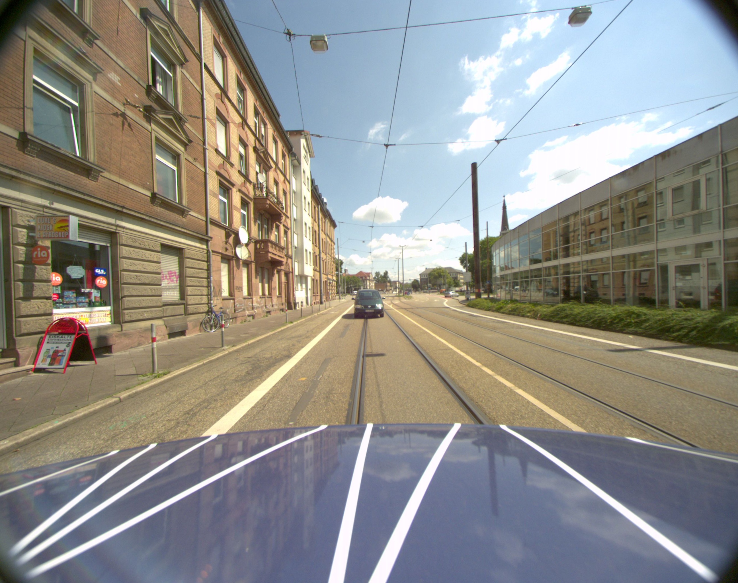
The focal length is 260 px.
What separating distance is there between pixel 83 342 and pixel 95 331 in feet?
4.91

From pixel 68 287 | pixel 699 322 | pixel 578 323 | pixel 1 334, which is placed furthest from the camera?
pixel 578 323

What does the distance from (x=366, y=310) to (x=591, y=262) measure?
1429cm

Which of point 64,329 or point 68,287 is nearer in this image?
point 64,329

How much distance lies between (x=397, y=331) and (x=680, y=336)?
7.84 meters

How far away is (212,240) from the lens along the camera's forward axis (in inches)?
455

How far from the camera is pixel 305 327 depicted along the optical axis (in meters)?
13.0

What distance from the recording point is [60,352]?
5.39m

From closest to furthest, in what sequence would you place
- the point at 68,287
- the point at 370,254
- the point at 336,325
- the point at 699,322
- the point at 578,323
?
the point at 699,322 → the point at 68,287 → the point at 578,323 → the point at 336,325 → the point at 370,254

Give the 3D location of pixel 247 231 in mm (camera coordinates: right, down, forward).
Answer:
(-7251, -3685, 15302)

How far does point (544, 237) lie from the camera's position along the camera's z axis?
19733 millimetres

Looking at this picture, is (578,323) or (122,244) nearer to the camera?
(122,244)

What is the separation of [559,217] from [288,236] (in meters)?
20.8

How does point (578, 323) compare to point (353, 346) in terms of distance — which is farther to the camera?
point (578, 323)

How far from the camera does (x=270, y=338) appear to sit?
10309 mm

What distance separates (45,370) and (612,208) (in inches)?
865

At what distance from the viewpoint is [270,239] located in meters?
18.5

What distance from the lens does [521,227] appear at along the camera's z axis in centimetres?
2347

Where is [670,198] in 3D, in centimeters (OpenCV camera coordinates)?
(1588, -504, 1369)

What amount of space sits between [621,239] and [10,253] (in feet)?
71.4

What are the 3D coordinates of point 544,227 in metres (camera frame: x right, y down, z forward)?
(13.25, -5.06, 19.74)

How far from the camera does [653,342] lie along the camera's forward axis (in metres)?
7.15

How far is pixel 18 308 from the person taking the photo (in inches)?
203
